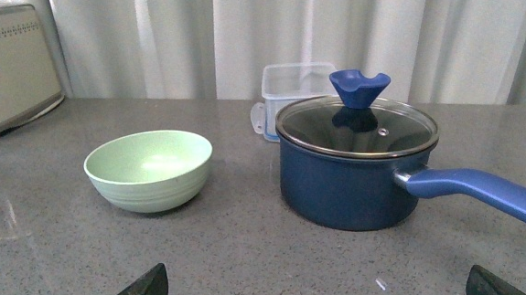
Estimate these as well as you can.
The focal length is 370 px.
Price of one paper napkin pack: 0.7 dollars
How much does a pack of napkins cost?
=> 0.7 dollars
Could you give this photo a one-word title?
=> Cookware
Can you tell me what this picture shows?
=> A pale green bowl and a dark blue lidded pot sit on a grey-brown speckled counter in front of a white curtain.
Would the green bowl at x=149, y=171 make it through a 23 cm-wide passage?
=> yes
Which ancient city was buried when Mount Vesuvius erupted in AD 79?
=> Pompeii
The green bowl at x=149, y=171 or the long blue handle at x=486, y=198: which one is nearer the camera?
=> Going with the long blue handle.
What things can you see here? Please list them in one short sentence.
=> There is a pale green bowl, a dark blue pot with a glass lid, a blue handle and a clear plastic container on a speckled countertop.
